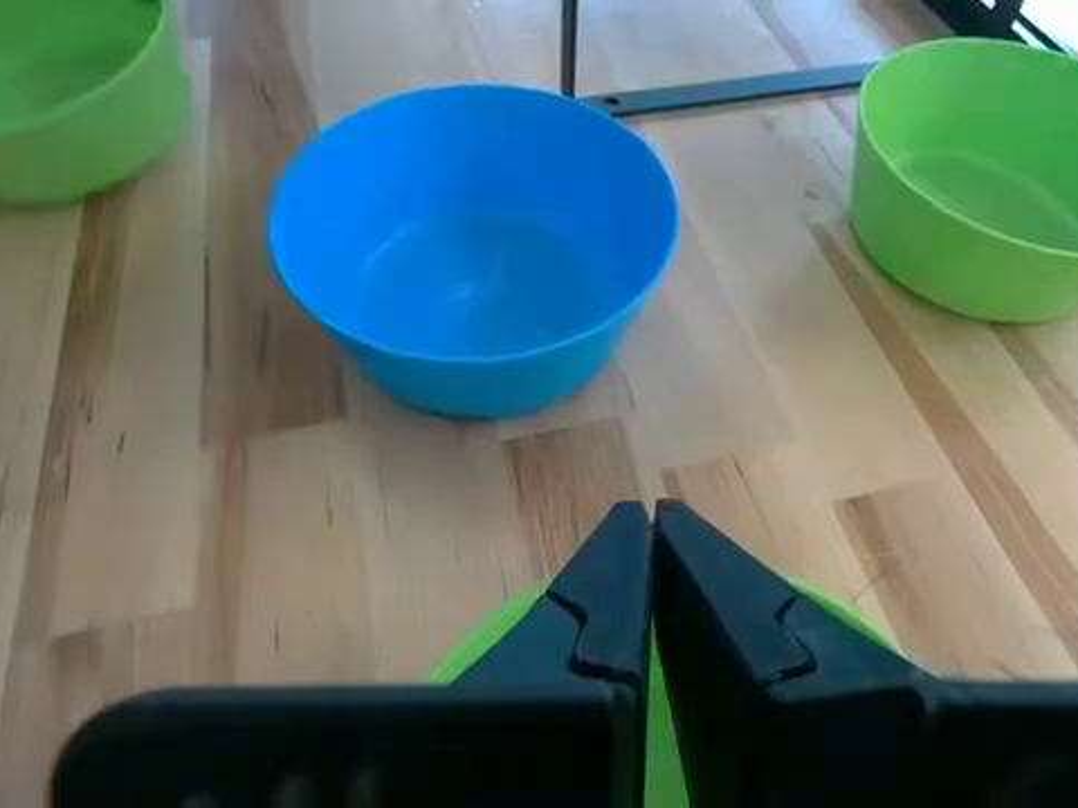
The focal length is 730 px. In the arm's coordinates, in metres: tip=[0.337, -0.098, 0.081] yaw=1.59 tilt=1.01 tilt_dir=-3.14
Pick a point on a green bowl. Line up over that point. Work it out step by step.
Green bowl: pixel (1034, 178)
Spot straight below the gripper: (619, 705)
Gap right in the picture ≈ 0.176 m
Gap up in the picture ≈ 0.205 m
Picture right, in the arm's axes = (cos(yaw), sin(yaw)) = (cos(1.59), sin(1.59)) = (-0.019, 1.000)
Picture up, in the arm's axes = (-sin(yaw), cos(yaw)) = (-1.000, -0.019)
Move = gap right × picture right + gap up × picture up = 0.176 × (-0.019, 1.000) + 0.205 × (-1.000, -0.019) = (-0.208, 0.172) m
Target = tip + move = (0.337, -0.098) + (-0.208, 0.172) = (0.129, 0.074) m
Length of the move = √((-0.208)² + 0.172²) = 0.270 m
Already lined up (within 0.02 m)? 0.270 ≥ 0.02, so no
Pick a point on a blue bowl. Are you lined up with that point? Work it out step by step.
Blue bowl: pixel (474, 214)
Spot straight below the gripper: (619, 705)
Gap right in the picture ≈ -0.050 m
Gap up in the picture ≈ 0.170 m
Picture right, in the arm's axes = (cos(yaw), sin(yaw)) = (cos(1.59), sin(1.59)) = (-0.019, 1.000)
Picture up, in the arm's axes = (-sin(yaw), cos(yaw)) = (-1.000, -0.019)
Move = gap right × picture right + gap up × picture up = -0.050 × (-0.019, 1.000) + 0.170 × (-1.000, -0.019) = (-0.169, -0.053) m
Target = tip + move = (0.337, -0.098) + (-0.169, -0.053) = (0.168, -0.151) m
Length of the move = √((-0.169)² + (-0.053)²) = 0.177 m
Lined up (within 0.02 m)? 0.177 ≥ 0.02, so no
